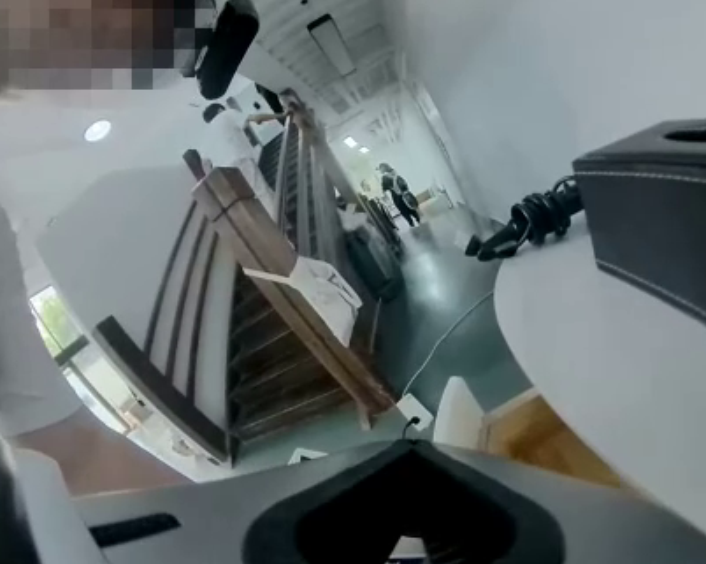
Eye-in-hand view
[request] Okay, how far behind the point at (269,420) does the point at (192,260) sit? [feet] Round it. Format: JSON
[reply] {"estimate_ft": 3}
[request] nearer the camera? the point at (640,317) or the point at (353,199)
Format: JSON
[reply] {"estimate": "point at (640,317)"}
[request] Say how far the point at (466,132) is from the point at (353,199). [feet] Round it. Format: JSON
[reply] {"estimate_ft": 4}
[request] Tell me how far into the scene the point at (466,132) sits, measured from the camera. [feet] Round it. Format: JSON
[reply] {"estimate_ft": 6}
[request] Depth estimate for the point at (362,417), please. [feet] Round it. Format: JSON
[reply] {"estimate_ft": 4}
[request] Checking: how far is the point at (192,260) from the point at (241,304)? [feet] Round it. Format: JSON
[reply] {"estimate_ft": 2}
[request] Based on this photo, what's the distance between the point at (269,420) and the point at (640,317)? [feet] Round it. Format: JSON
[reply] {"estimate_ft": 6}
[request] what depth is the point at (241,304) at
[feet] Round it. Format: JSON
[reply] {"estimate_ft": 8}
